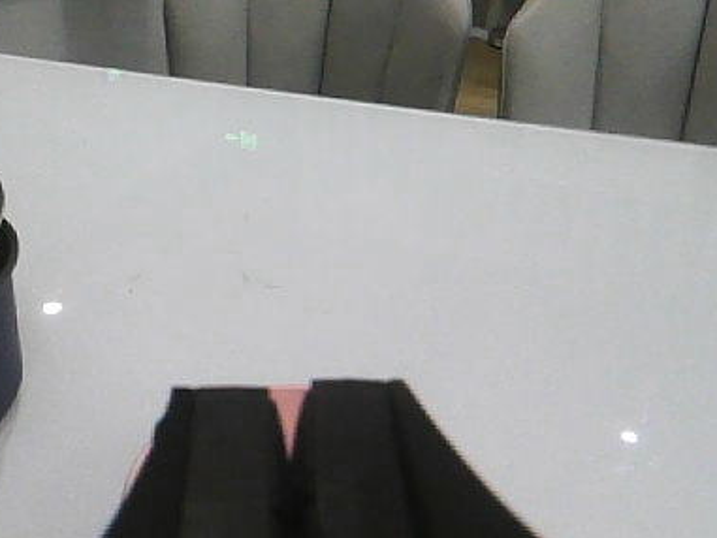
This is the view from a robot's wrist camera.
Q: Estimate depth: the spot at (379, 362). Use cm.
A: It's about 55.0 cm away.
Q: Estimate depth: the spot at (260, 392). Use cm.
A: It's about 10.7 cm away.
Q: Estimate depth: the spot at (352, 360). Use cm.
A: It's about 55.0 cm away.
